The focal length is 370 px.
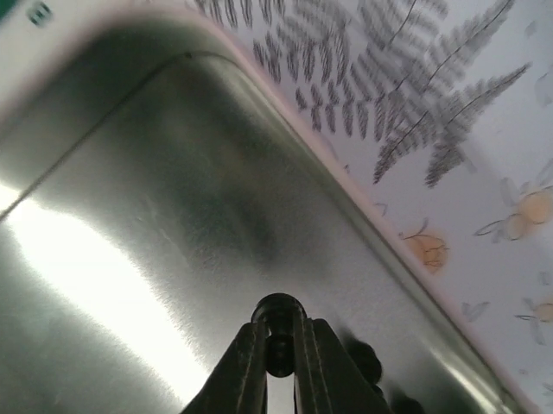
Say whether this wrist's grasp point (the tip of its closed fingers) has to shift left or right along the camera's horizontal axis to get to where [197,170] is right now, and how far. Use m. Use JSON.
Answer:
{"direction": "left", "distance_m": 0.028}

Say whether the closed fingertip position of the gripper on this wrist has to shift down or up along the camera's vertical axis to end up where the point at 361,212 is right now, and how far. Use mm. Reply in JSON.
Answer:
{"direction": "up", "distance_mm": 33}

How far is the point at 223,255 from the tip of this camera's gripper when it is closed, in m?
0.043

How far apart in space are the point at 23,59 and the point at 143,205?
0.056 metres

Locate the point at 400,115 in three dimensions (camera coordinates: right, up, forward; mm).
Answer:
(41, 30, 122)

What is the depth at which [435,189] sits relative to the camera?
0.421ft

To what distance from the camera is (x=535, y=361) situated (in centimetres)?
14.6

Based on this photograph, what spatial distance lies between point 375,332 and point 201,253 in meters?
0.070

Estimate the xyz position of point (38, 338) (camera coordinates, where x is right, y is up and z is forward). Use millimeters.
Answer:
(-85, -47, 131)

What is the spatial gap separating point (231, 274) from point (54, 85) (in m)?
0.082

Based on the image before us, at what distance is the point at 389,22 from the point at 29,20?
10.9cm

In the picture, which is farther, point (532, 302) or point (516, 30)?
point (532, 302)

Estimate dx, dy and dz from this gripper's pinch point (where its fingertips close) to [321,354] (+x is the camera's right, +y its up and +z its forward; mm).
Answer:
(6, 6, -23)

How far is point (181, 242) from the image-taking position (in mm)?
126

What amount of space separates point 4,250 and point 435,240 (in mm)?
149

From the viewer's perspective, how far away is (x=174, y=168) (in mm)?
121

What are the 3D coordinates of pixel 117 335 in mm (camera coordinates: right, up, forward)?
(-57, -46, 132)

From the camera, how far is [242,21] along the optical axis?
0.373 ft

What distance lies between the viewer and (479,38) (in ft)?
0.386

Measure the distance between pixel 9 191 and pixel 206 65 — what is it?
0.252 ft

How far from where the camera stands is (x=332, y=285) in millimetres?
132

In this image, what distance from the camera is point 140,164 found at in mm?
120

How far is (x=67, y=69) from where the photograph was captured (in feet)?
0.373
